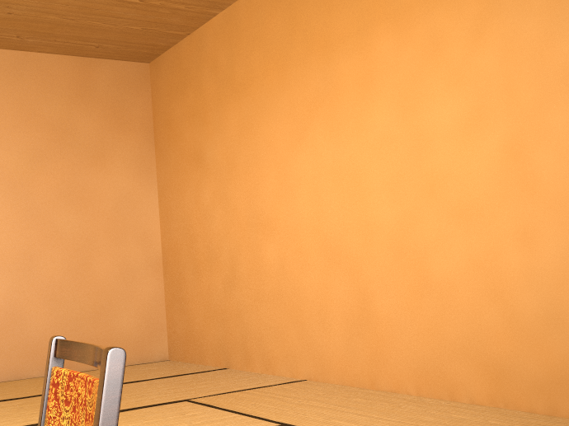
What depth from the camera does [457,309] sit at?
340cm

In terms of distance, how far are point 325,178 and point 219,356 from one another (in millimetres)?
1769

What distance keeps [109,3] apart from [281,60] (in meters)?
1.24

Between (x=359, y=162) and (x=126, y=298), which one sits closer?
(x=359, y=162)

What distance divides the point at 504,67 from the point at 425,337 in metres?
1.29

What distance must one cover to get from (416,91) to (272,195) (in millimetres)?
1355

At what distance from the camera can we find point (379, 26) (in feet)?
12.5

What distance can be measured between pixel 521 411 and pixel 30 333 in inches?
145

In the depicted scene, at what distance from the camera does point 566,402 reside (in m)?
2.94

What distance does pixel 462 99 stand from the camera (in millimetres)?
3370

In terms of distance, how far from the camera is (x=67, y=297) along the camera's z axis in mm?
5550

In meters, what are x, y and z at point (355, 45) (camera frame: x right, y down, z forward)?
(0.38, -0.89, 3.97)

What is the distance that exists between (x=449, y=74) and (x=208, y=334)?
2.82 meters

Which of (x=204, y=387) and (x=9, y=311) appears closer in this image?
(x=204, y=387)

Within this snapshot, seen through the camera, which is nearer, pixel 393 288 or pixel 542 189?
pixel 542 189

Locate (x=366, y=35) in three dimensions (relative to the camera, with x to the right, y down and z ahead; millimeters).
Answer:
(425, -923, 3897)

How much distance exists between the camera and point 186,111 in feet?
18.4

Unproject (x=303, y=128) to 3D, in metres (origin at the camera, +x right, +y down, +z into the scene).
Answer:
(0.11, -0.50, 4.37)

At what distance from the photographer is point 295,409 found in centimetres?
346

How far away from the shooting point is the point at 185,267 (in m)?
5.68

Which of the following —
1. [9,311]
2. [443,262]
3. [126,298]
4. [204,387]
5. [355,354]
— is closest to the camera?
[443,262]

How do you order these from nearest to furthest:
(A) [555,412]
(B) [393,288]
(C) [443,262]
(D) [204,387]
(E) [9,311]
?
(A) [555,412]
(C) [443,262]
(B) [393,288]
(D) [204,387]
(E) [9,311]

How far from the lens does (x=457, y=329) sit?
3.40m
